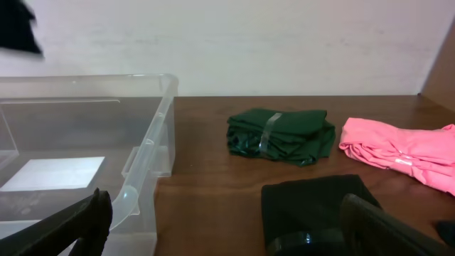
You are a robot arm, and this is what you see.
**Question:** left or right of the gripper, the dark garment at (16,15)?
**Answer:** left

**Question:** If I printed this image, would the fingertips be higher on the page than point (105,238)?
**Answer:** yes

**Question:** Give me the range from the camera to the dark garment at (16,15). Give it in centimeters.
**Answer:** 23.5 cm

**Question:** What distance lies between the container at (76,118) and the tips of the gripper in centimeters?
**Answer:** 37.0 cm

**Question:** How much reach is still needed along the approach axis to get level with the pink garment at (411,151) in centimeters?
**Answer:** 22.9 cm

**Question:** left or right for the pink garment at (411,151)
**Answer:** right

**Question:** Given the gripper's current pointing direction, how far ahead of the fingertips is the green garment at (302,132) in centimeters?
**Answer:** 26.1 cm

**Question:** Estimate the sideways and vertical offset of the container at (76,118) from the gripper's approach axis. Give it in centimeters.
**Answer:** left 24.3 cm, down 7.0 cm

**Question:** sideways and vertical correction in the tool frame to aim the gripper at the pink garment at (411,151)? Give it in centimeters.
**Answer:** right 28.0 cm, down 10.6 cm

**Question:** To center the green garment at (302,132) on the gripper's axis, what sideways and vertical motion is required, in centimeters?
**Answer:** right 12.2 cm, down 9.0 cm

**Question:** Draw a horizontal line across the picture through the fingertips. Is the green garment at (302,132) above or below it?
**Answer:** above

